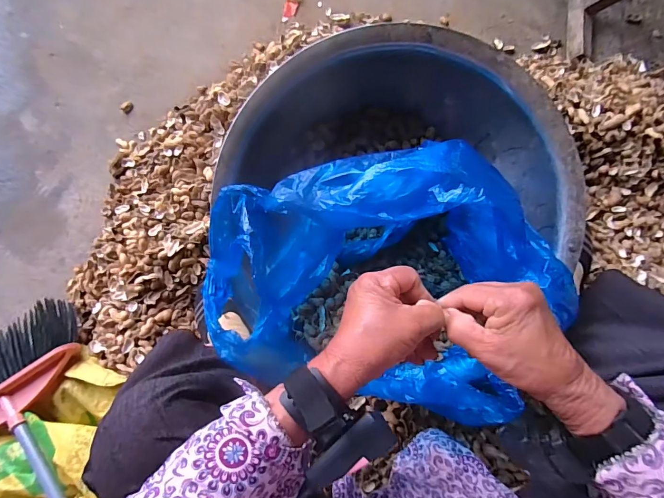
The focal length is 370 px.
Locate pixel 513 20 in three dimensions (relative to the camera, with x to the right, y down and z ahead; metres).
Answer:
(0.351, -0.443, 0.759)

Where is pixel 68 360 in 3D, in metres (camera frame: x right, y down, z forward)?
(-0.463, 0.197, 0.632)

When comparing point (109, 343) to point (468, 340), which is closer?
point (468, 340)

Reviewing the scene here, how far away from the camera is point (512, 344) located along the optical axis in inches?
10.76

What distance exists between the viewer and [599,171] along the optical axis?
65.6 cm

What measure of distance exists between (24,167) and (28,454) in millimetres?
539

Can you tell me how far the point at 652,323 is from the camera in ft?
1.393

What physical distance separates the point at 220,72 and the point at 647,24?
825 mm

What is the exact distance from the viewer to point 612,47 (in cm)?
74.4

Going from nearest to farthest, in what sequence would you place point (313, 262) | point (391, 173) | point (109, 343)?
point (391, 173) < point (313, 262) < point (109, 343)

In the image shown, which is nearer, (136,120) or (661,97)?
(661,97)

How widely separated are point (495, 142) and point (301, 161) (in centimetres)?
28.1

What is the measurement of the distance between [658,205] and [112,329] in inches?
37.49

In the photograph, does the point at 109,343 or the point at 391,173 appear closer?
the point at 391,173

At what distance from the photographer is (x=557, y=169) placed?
0.472 metres

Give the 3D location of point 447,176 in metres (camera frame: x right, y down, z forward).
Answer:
(0.110, -0.069, 0.368)

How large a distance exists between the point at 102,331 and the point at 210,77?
1.716 feet

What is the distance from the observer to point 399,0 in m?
0.764

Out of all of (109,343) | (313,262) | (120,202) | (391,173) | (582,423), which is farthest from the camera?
(120,202)

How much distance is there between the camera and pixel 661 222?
25.61 inches

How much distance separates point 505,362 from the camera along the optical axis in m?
0.276

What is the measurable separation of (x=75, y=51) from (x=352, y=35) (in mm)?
629

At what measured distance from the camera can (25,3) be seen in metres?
0.760
